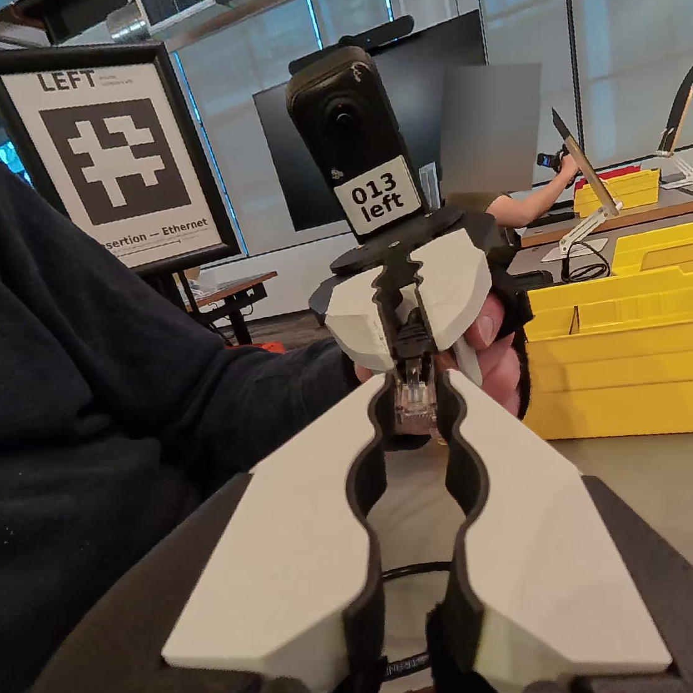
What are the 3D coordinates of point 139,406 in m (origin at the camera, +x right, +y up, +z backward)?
(-0.170, -0.057, -0.452)

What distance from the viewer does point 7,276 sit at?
407 mm

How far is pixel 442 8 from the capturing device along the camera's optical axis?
444.5 cm

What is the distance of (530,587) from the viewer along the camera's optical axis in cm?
6.5

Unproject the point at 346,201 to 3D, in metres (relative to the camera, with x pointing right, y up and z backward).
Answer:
(0.004, 0.073, -0.284)

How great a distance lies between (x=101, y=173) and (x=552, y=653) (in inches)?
36.30

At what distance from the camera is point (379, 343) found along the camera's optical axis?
16.3cm

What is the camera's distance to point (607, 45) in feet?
14.248

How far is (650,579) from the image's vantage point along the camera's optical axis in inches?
2.54

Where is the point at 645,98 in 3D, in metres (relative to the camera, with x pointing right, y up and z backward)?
(2.568, 2.048, -4.329)

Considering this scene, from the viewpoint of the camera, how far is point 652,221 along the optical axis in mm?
1610

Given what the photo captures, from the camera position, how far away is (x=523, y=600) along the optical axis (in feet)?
0.207

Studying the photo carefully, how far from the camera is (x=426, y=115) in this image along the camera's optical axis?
11.886ft

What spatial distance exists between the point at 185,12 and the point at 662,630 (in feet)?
17.613
